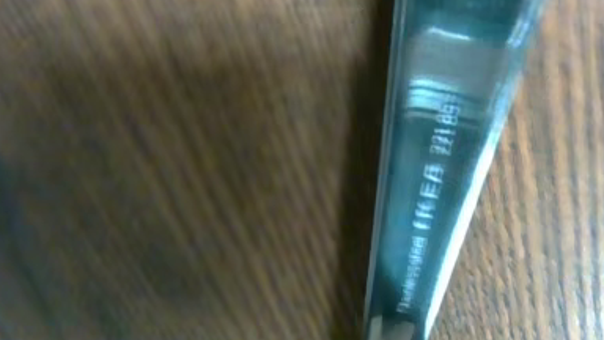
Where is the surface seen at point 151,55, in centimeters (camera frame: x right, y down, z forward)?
(-1.9, -1.4, 6.7)

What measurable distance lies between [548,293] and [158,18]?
0.230 ft

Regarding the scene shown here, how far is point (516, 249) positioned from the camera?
0.075 meters

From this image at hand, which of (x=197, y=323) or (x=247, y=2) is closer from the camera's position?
(x=247, y=2)

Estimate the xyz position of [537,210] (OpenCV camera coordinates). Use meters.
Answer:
(0.035, 0.006, 0.072)

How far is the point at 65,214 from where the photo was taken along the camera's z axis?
0.080 meters

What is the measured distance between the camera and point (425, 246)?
0.239 feet

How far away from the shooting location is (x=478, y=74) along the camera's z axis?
6.1 cm

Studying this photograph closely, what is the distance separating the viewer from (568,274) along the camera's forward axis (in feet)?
0.251

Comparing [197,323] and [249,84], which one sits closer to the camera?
[249,84]

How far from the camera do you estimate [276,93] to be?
6.8 cm

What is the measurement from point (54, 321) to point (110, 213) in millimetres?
27

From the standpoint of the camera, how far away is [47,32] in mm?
67

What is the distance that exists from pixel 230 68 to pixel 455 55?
28mm

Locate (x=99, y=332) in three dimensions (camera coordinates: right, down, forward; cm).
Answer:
(-3.5, 2.9, 9.1)

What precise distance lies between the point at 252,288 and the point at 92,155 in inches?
1.24

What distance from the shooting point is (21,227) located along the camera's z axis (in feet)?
0.268

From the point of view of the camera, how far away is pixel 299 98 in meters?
0.068

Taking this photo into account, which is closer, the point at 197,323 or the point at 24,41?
the point at 24,41
